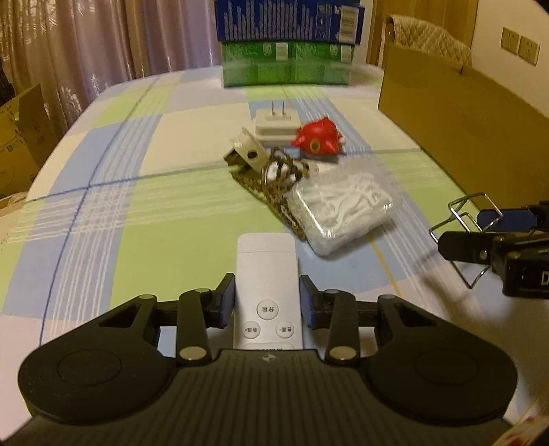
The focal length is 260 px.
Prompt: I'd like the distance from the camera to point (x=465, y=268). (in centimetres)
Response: 18.2 centimetres

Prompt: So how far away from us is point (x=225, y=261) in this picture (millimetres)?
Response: 195 millimetres

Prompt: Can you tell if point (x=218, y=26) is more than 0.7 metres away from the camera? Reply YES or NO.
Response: NO

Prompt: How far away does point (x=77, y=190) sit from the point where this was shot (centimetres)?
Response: 25.4 centimetres

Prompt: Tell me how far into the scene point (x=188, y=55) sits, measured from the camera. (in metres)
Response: 1.159 metres

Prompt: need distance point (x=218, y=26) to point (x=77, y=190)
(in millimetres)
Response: 352 millimetres

